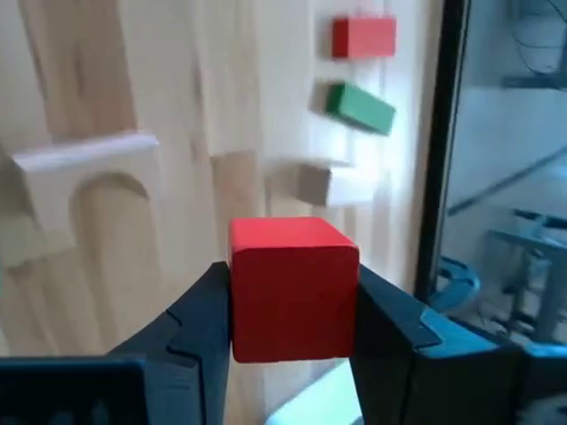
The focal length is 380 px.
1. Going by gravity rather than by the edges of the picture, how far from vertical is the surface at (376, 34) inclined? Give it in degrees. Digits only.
90
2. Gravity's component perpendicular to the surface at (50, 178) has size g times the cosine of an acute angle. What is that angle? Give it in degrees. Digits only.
3
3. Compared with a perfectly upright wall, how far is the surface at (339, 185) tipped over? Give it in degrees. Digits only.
88
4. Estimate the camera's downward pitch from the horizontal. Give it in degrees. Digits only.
43
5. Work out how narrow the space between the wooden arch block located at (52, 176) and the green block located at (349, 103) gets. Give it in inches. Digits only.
6.1
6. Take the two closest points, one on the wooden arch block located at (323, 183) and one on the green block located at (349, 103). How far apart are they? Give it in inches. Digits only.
1.3
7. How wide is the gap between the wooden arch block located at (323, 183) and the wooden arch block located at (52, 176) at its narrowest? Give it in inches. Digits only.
5.1
